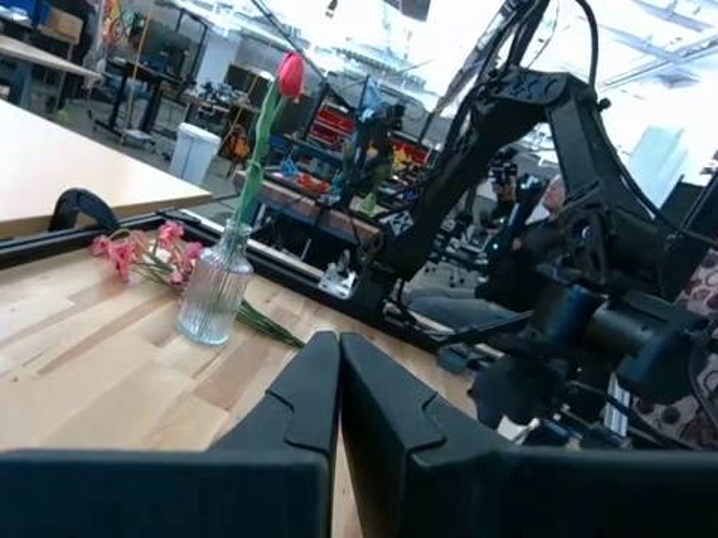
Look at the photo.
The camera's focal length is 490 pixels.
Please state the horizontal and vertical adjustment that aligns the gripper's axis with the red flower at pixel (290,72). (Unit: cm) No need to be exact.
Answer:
Left: 2 cm, up: 8 cm.
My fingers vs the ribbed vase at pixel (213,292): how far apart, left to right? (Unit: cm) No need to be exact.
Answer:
Left: 10 cm.
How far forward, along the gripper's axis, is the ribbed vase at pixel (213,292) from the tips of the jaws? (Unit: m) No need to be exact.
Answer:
About 0.35 m.
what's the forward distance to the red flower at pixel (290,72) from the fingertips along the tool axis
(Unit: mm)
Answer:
About 440 mm.
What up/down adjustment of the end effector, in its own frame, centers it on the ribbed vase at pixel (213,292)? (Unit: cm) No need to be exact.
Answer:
Down: 13 cm.
